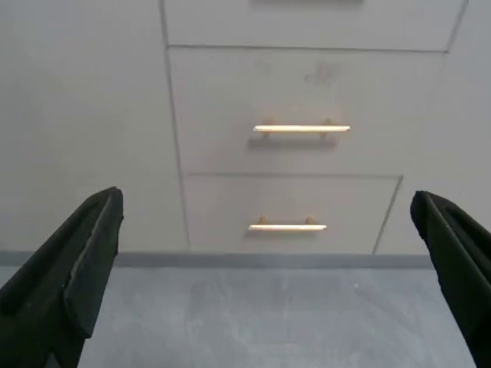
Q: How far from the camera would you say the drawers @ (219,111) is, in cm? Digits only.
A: 64.4
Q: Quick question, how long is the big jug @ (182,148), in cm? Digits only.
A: not in this picture
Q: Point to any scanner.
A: not found
